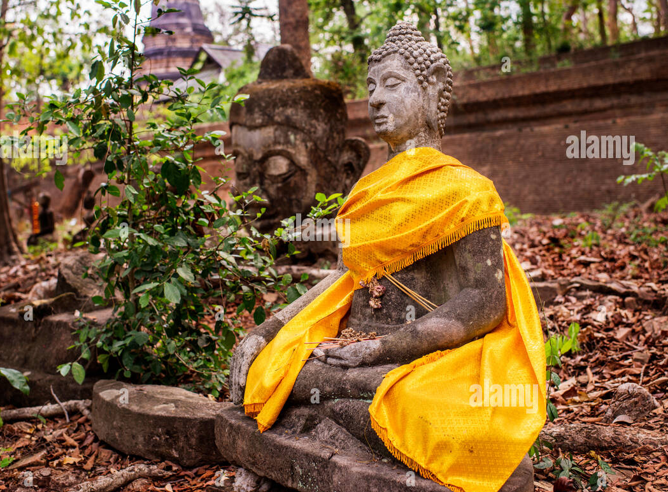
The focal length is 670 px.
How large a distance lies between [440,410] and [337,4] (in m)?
10.9

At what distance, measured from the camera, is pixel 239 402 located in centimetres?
277

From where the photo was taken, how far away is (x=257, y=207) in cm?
595

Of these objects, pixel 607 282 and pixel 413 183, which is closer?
pixel 413 183

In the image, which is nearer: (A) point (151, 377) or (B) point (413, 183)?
(B) point (413, 183)

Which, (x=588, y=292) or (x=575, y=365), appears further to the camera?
(x=588, y=292)

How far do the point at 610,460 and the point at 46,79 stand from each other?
981cm

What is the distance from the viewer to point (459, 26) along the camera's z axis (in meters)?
11.0

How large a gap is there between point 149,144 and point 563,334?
2.96 m

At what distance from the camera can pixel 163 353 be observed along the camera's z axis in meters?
4.06

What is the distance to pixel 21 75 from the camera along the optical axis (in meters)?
8.75

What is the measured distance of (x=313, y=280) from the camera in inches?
210

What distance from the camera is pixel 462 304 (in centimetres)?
237

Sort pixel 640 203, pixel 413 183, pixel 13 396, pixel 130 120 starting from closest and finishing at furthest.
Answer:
1. pixel 413 183
2. pixel 130 120
3. pixel 13 396
4. pixel 640 203

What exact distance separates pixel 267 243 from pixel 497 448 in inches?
90.9

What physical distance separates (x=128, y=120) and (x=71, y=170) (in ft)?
42.8

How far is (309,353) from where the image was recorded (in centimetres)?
258

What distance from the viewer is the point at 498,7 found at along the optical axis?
35.7ft

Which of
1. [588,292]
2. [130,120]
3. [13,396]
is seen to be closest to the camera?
[130,120]

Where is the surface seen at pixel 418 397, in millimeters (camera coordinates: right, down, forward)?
(275, 495, 2188)

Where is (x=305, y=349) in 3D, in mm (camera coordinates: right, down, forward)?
(-111, 401, 2582)

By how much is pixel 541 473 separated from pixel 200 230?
256 centimetres

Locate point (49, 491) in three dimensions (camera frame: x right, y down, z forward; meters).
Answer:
(-1.37, 1.18, 3.17)
